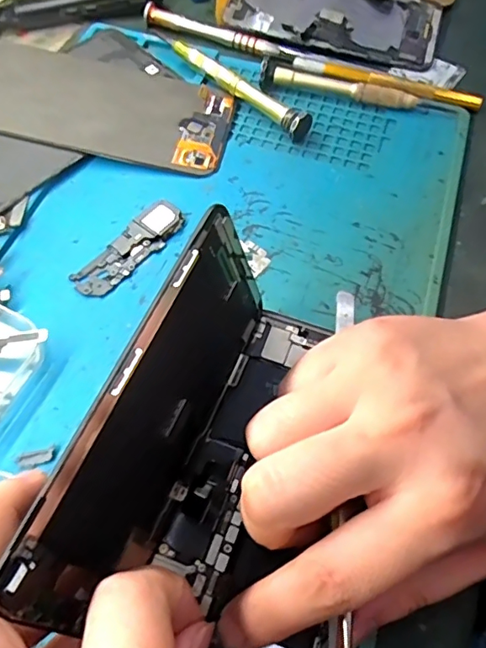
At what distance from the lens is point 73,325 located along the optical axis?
0.783 feet

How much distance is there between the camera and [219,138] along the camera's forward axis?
29.3 centimetres

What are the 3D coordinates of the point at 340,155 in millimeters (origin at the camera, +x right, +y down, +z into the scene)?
(55, -95, 292)

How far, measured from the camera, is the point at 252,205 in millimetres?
273

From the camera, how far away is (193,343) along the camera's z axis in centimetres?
22.1

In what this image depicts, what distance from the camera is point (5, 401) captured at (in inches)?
8.65

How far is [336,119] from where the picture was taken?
0.306m

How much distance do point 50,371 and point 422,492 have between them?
16.0 cm

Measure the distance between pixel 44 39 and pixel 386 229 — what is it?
0.855 feet

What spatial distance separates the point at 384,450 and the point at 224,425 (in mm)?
77

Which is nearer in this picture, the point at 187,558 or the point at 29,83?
the point at 187,558

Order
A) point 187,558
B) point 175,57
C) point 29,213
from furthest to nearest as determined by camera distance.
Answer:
point 175,57
point 29,213
point 187,558

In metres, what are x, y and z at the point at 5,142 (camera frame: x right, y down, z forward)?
(-0.127, -0.097, 0.279)

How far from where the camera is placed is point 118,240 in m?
0.260

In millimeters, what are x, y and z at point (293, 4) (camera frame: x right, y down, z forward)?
(33, -213, 348)

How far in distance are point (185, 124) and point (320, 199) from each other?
0.090 metres

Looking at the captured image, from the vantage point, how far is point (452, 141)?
293mm

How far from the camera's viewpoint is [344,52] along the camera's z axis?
13.05 inches

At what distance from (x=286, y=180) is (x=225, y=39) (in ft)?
0.407

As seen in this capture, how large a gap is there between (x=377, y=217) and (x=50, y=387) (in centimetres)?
17.8

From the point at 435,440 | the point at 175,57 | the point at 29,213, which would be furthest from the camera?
the point at 175,57

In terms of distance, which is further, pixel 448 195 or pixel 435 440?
pixel 448 195
